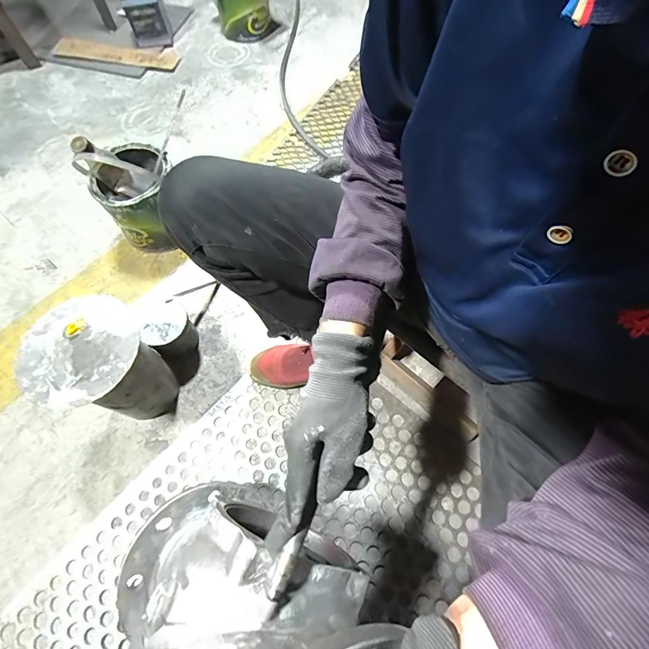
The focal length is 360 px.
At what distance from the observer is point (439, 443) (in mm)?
613

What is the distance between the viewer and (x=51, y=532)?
0.56 m

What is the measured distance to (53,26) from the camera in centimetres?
92.8

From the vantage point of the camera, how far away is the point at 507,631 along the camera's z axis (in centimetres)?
16.8

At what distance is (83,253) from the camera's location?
2.479 feet

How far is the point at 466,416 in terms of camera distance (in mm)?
625

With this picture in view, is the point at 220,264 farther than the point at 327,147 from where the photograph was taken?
No

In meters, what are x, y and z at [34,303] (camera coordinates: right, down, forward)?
(-0.599, -0.044, 0.733)

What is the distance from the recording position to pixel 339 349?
11.80 inches

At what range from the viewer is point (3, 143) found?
2.877 ft

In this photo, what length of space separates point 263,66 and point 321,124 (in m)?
0.28

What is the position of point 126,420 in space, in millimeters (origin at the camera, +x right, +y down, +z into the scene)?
(-352, 171, 632)

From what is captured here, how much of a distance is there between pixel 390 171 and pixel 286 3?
4.201 feet

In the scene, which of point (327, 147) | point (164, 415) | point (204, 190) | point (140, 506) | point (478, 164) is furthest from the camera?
point (327, 147)

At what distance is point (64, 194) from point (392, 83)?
896 millimetres

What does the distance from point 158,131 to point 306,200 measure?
0.76 metres

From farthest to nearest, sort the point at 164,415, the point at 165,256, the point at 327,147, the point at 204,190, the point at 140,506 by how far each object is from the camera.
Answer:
1. the point at 327,147
2. the point at 165,256
3. the point at 164,415
4. the point at 140,506
5. the point at 204,190

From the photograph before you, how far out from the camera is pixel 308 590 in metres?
0.30

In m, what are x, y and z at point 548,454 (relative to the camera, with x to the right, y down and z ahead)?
(0.177, 0.103, 0.280)

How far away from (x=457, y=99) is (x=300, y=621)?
0.38m

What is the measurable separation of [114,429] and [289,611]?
1.611 ft

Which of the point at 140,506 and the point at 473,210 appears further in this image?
the point at 140,506

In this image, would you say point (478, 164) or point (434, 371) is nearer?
point (478, 164)
